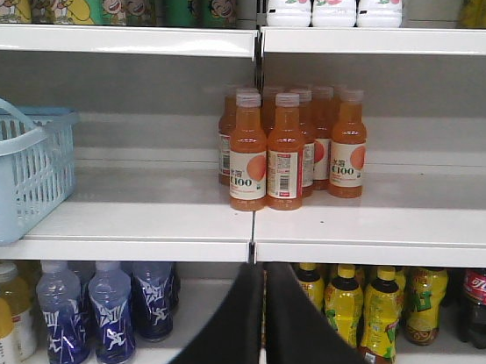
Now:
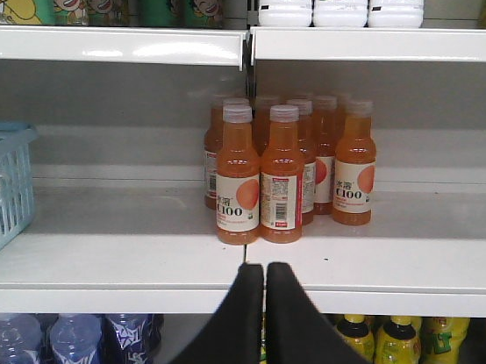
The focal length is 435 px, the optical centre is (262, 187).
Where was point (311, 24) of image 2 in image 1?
[310, 25]
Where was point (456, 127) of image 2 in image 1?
[439, 116]
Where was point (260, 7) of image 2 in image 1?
[268, 11]
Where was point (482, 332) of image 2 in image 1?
[460, 296]
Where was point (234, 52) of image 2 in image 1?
[246, 47]
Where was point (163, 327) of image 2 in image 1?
[180, 290]
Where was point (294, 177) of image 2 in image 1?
[295, 153]
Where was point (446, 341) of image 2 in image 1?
[427, 299]
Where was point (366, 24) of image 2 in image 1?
[355, 25]
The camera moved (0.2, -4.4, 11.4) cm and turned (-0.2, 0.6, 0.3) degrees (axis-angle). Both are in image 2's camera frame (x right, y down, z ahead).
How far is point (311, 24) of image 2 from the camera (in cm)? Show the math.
Match in image 1: (310, 25)
Lens distortion: small
Without the rotation = (310, 25) rotated by (0.2, -0.6, -0.3) degrees = (305, 23)
Disparity in x = 305 - 311 = -6 px, too small to triangulate
Depth by eye ~ 52.2 cm
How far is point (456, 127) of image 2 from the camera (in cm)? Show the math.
Match in image 1: (439, 116)
Lens distortion: small
Without the rotation = (439, 116) rotated by (0.2, -0.6, -0.3) degrees = (433, 114)
Disparity in x = 433 - 456 = -23 px
Pixels from centre = 433 - 262 = 171 px
Depth = (focal length * move right - pixels from centre * move ahead) / disparity = (435 * 0.2 - 171 * 11.4) / (-23) = (87 - 1949.4) / (-23) = -1862.4 / (-23) = 81.0 cm
